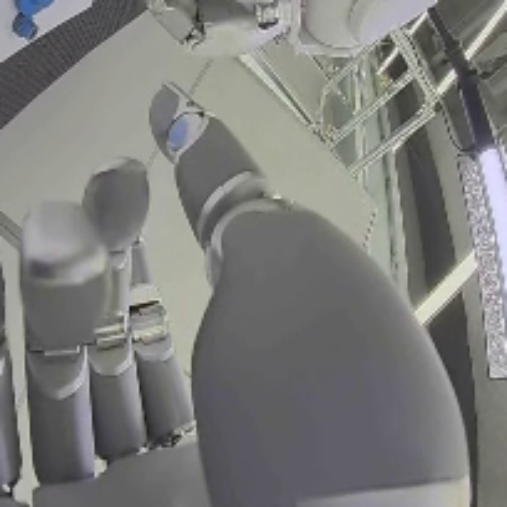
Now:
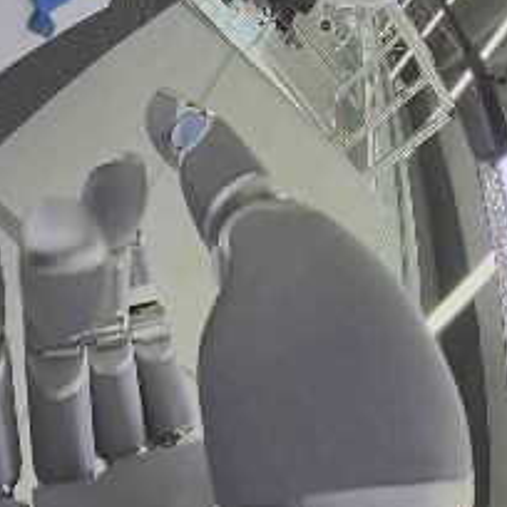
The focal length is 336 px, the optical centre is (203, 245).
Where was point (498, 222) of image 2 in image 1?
[478, 215]
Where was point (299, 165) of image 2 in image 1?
[285, 159]
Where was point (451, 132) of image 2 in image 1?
[437, 126]
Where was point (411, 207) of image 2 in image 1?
[399, 199]
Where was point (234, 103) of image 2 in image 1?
[220, 94]
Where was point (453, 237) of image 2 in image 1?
[440, 229]
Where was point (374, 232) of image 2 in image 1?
[361, 227]
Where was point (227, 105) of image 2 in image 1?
[214, 97]
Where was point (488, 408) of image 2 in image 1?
[475, 398]
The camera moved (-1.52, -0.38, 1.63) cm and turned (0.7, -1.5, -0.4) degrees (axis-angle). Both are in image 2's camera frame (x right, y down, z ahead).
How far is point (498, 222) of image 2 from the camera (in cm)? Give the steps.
Same point in image 1: (478, 215)
Lens distortion: too large to triangulate
Depth ≈ 49.4 cm
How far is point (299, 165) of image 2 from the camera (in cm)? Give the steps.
Same point in image 1: (285, 159)
Lens distortion: too large to triangulate
Depth ≈ 124.7 cm
